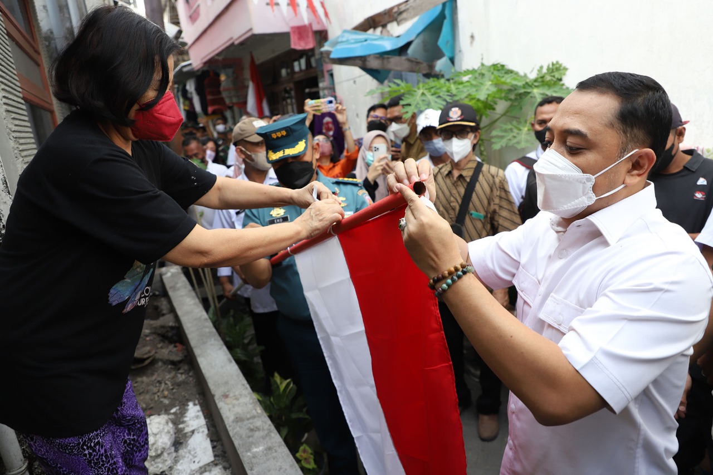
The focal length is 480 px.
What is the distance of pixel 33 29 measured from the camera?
412cm

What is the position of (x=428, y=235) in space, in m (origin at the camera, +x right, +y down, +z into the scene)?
(0.21, -0.01, 1.40)

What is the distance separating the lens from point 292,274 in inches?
116

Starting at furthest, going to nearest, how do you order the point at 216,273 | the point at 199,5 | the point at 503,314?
the point at 199,5 > the point at 216,273 > the point at 503,314

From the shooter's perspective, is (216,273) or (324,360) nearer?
(324,360)

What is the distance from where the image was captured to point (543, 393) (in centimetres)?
119

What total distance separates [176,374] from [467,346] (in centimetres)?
276

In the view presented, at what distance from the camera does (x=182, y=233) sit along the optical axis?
5.26 ft

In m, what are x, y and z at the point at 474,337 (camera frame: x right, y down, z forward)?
(0.32, 0.27, 1.27)

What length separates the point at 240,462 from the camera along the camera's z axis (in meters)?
2.53

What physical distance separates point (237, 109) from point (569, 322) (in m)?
20.1

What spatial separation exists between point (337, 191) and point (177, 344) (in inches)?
101

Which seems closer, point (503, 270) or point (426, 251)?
point (426, 251)

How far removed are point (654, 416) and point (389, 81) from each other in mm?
7437

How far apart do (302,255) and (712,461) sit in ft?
8.13

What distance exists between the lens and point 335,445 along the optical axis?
303 centimetres

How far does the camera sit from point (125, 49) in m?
1.62

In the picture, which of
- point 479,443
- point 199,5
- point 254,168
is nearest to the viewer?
point 479,443

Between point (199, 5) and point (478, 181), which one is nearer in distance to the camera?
point (478, 181)

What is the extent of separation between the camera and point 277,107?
15.6m

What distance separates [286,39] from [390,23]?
5.13 metres

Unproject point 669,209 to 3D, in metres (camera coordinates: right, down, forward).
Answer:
(1.95, -0.18, 2.96)

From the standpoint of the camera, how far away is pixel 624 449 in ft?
4.64
